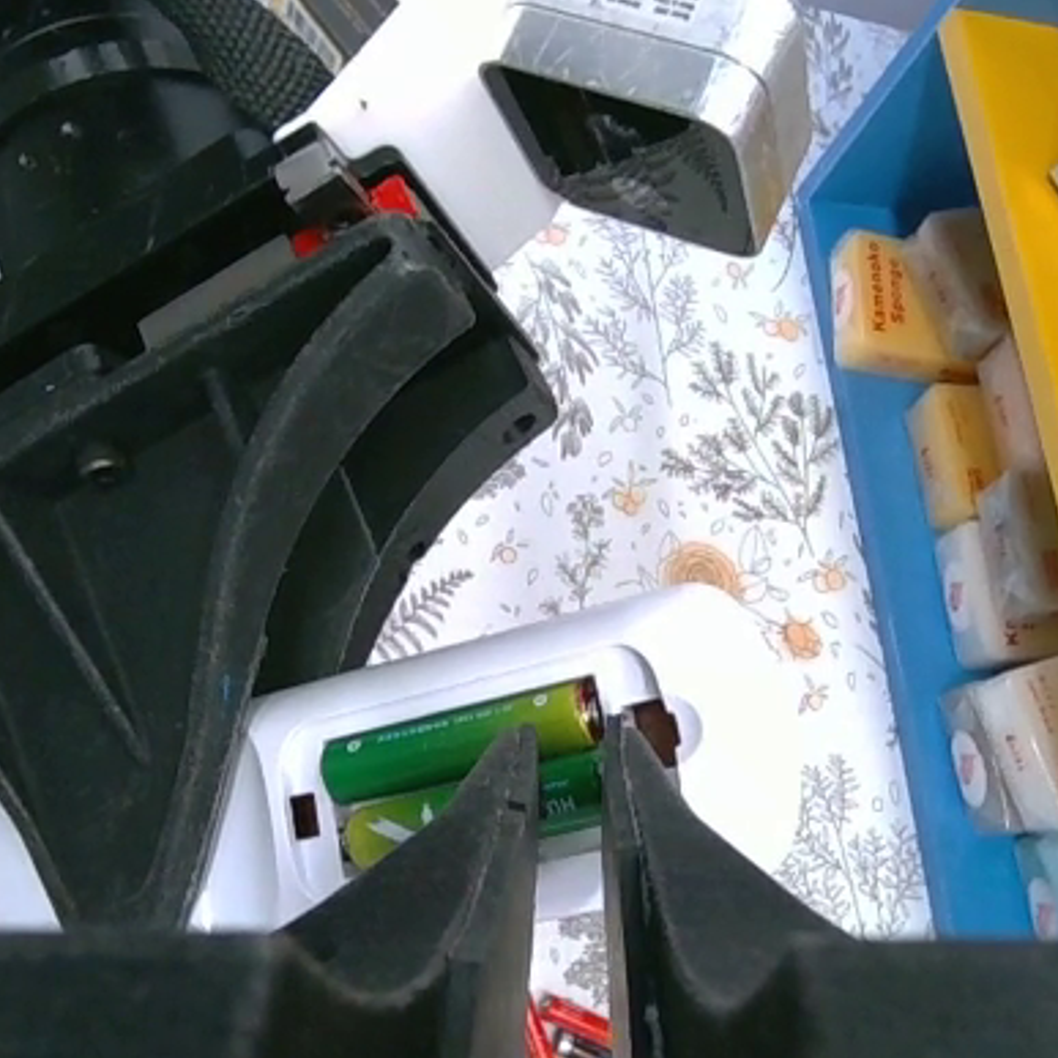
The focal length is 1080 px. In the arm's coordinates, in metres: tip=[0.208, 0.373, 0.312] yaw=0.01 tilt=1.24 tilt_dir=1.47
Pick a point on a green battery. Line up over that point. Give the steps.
Green battery: pixel (419, 753)
Spot straight below the gripper: (566, 754)
Gap right in the picture ≈ -0.018 m
Gap up in the picture ≈ 0.002 m
Picture right, in the arm's axes = (cos(yaw), sin(yaw)) = (cos(0.01), sin(0.01)) = (1.000, 0.010)
Picture up, in the arm's axes = (-sin(yaw), cos(yaw)) = (-0.010, 1.000)
Move = gap right × picture right + gap up × picture up = -0.018 × (1.000, 0.010) + 0.002 × (-0.010, 1.000) = (-0.018, 0.002) m
New position = tip + move = (0.208, 0.373) + (-0.018, 0.002) = (0.190, 0.375) m
Length of the move = √((-0.018)² + 0.002²) = 0.018 m
Lined up to begin with (within 0.02 m)? 0.018 < 0.02, so yes
